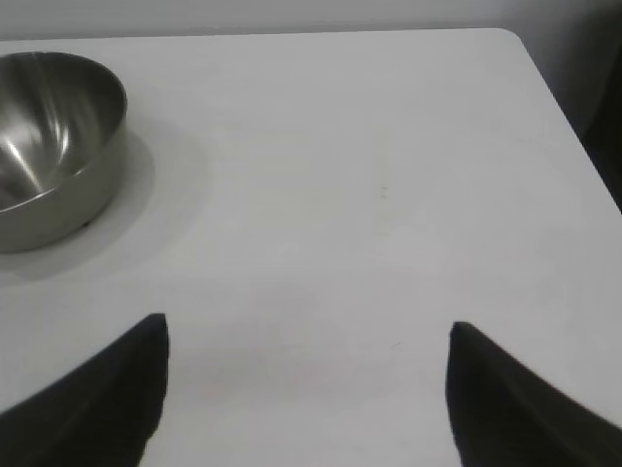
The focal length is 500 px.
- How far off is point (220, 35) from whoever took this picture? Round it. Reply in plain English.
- From the viewpoint of this photo, point (220, 35) is 0.67 m away.
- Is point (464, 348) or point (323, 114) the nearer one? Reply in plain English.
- Comparing point (464, 348) with point (323, 114), the nearer to the camera is point (464, 348).
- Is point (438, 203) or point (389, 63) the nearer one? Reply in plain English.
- Of point (438, 203) and point (389, 63), nearest the camera position is point (438, 203).
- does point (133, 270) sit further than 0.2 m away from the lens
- yes
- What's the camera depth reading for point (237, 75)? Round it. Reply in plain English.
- Point (237, 75) appears at a camera distance of 0.60 m.
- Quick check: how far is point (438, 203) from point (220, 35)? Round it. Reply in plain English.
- distance from point (438, 203) to point (220, 35) is roughly 0.40 m
